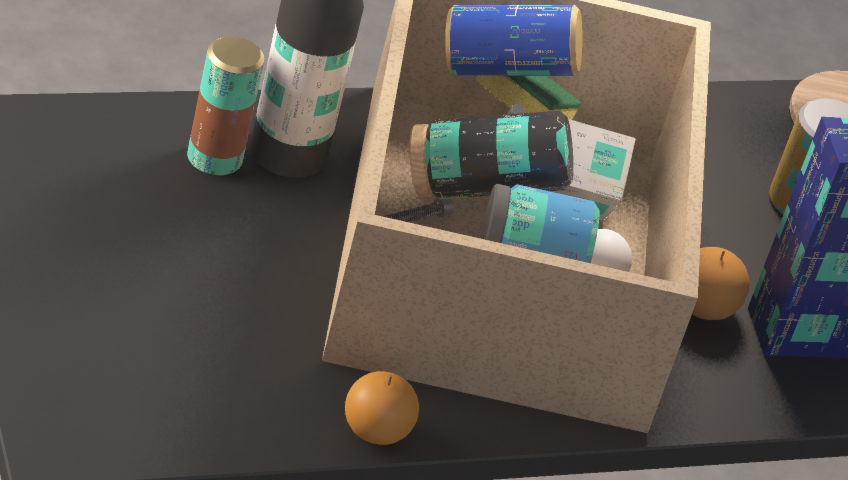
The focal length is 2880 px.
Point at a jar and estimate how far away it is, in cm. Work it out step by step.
Pixel: (542, 221)
Endpoints: (487, 208), (596, 233)
Apparent size = √((596 - 487)² + (233 - 208)²) = 112 px
Real size ≈ 10.0 cm
Depth = focal length × real size / apparent size = 2880 × 10.0 / 112 = 257.1 cm
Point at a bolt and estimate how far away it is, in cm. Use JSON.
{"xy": [425, 211], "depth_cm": 272.4}
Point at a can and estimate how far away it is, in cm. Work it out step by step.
Pixel: (225, 105)
Endpoints: (198, 100), (252, 111)
Apparent size = √((252 - 198)² + (111 - 100)²) = 55 px
Real size ≈ 5.1 cm
Depth = focal length × real size / apparent size = 2880 × 5.1 / 55 = 267.1 cm
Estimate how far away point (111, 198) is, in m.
2.67
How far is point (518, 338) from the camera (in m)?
2.53
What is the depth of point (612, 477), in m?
3.56
